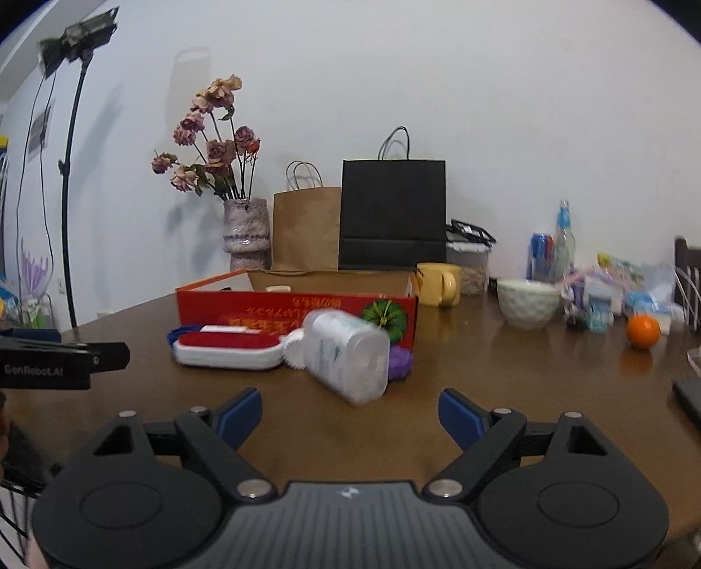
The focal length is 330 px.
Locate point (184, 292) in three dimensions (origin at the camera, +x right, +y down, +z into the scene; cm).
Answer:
(-23.4, -3.4, 41.2)

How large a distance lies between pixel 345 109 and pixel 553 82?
2.093ft

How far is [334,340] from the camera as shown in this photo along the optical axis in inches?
10.82

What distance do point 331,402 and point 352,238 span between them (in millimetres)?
568

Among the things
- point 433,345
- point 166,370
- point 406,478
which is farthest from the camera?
point 433,345

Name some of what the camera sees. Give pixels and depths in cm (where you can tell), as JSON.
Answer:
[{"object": "light stand", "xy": [65, 184]}, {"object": "white bowl", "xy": [528, 301], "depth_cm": 46.8}, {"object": "yellow mug", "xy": [440, 285], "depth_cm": 62.5}, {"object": "red cardboard box", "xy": [272, 308], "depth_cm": 39.7}, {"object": "white ridged cap", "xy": [295, 350], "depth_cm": 33.7}]

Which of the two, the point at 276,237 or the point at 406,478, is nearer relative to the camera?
the point at 406,478

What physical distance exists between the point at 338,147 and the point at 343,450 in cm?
83.5

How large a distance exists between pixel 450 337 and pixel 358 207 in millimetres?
444

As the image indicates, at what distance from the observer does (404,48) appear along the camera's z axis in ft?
2.313

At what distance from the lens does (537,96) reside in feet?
2.166

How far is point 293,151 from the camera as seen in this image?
0.854m

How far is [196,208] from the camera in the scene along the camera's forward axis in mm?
968

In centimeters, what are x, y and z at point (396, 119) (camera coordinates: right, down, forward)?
(12.3, -54.3, 77.4)

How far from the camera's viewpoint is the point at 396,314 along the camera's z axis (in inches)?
14.81

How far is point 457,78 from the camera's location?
702 millimetres

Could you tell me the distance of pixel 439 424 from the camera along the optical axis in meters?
0.242

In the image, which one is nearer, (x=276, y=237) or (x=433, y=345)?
(x=433, y=345)
